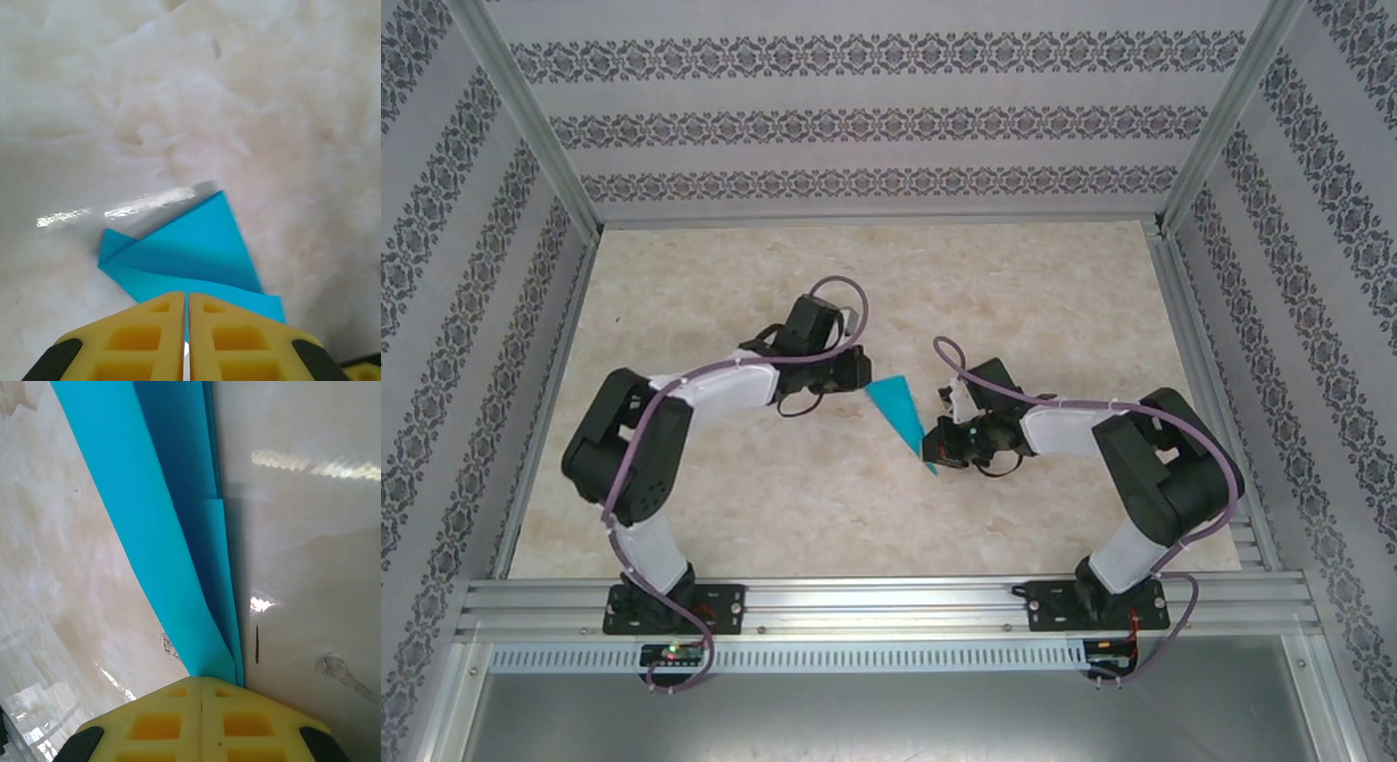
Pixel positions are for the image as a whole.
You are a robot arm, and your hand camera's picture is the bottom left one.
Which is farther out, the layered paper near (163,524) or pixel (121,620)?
pixel (121,620)
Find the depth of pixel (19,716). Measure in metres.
0.268 m
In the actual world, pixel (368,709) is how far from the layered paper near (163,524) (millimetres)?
60 mm
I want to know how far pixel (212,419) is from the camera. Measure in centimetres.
6.8 cm
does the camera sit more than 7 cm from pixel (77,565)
yep
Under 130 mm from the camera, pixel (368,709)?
yep
